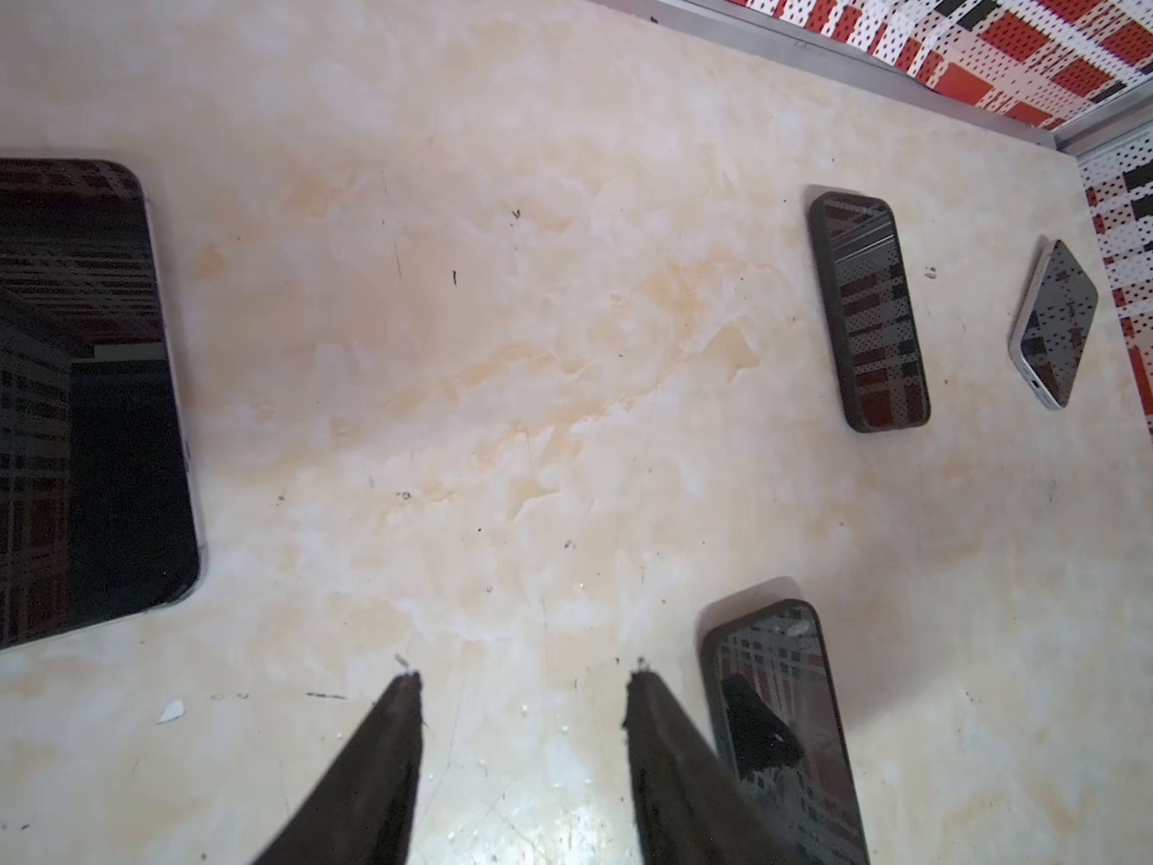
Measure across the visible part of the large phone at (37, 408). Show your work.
Real size ≈ 14.6 cm
Edge pixels: (8, 156), (64, 633)
Size in the image = √((64 - 8)² + (633 - 156)²) = 480 px
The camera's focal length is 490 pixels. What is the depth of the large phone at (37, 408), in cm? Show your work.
Distance from the camera = focal length · real size / size in the image = 490 · 14.6 / 480 = 14.9 cm
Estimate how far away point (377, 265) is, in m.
0.21
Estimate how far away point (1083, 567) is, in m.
0.39
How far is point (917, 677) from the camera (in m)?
0.30
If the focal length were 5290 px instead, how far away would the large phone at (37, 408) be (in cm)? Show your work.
Distance from the camera = focal length · real size / size in the image = 5290 · 14.6 / 480 = 160.9 cm
